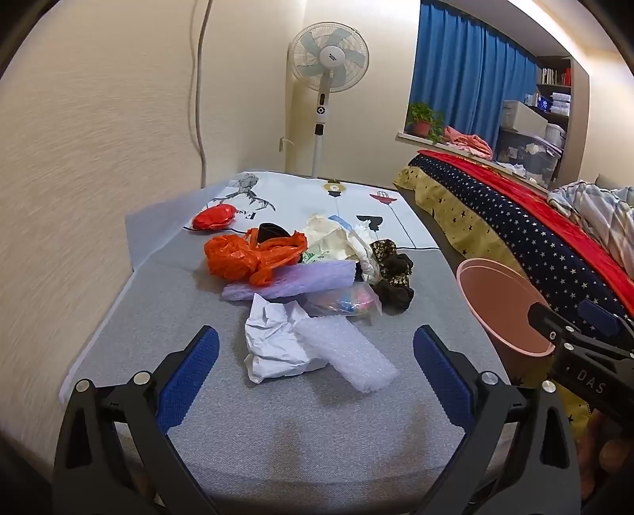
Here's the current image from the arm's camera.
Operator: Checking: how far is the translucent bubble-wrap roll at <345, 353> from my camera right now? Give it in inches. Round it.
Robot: 8 inches
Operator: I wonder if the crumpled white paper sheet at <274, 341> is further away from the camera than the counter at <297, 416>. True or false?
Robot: True
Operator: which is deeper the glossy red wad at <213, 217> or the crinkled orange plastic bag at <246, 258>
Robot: The glossy red wad
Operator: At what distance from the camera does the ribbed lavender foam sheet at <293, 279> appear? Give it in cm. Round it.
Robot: 26 centimeters
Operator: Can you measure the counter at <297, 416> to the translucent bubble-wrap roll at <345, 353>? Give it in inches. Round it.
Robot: 3 inches
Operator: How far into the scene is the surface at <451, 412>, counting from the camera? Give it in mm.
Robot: 61 millimeters
